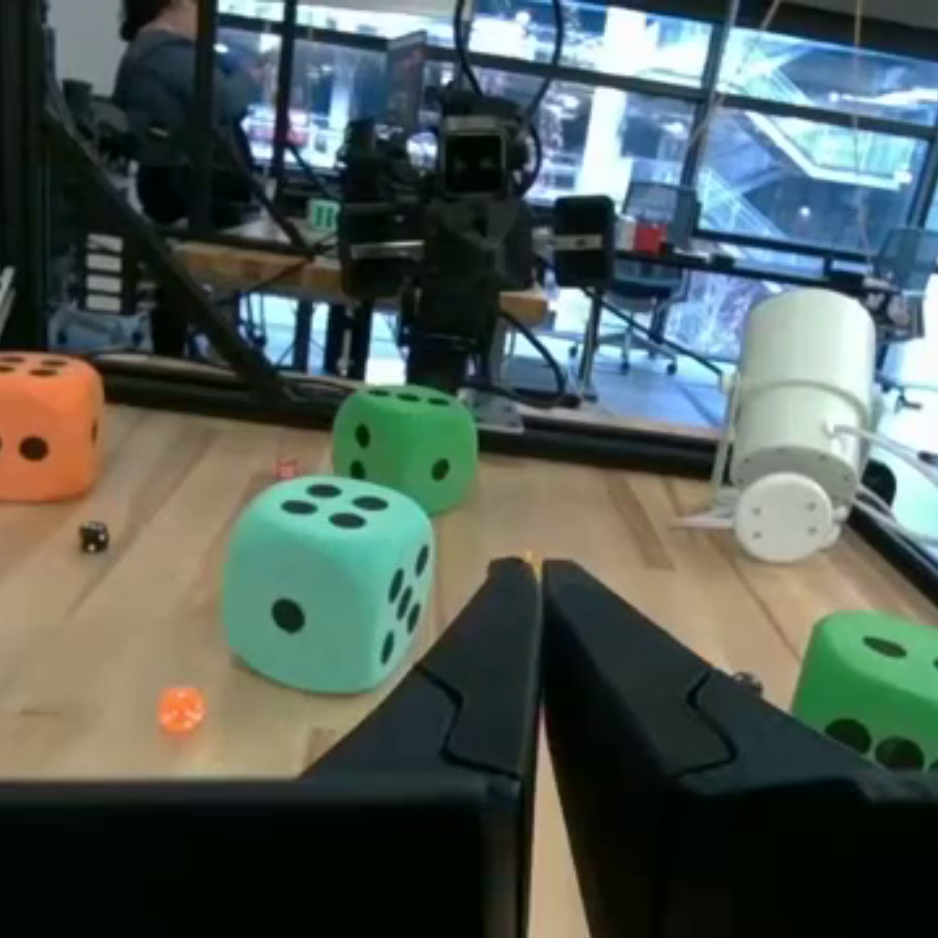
how far forward along the gripper's axis is the teal die at column 332, row 538 relative to the finger tips
Options: 15.7 cm | 24.3 cm
24.3 cm
What lateral offset do the fingertips have to make up to be aligned with the bright green die at column 905, row 691?
Options: right 15.1 cm | left 15.1 cm
right 15.1 cm
how far is the bright green die at column 905, row 691 off the gripper line vertically in the hand cam
Options: up 13.5 cm | down 13.5 cm
down 13.5 cm
Whether the teal die at column 332, row 538 is to the gripper's right.
Options: No | Yes
No
How much reach is still needed along the approach axis to get level with the bright green die at column 905, row 691?
Options: 35.6 cm | 17.3 cm
17.3 cm
